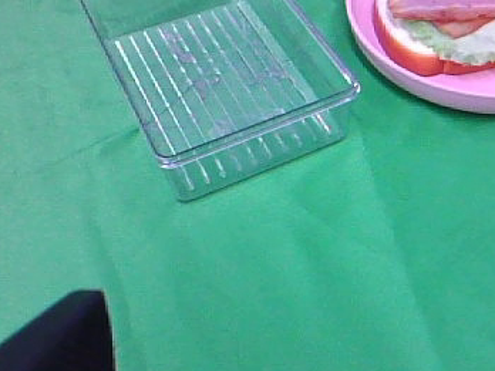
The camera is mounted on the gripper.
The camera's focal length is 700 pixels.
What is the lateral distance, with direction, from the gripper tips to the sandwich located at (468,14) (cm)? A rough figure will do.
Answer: Right by 11 centimetres
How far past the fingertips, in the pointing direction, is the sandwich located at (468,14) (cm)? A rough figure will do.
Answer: Approximately 40 centimetres
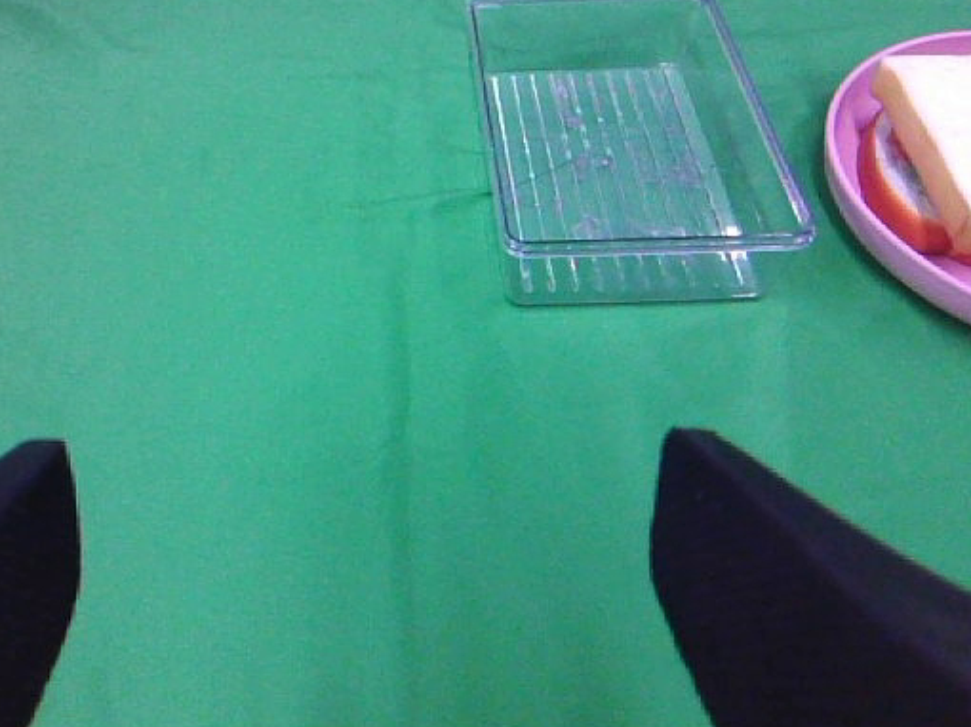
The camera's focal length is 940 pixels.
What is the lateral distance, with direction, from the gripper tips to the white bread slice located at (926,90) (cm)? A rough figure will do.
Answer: Right by 28 centimetres
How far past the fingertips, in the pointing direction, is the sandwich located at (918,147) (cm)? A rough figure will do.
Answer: Approximately 33 centimetres
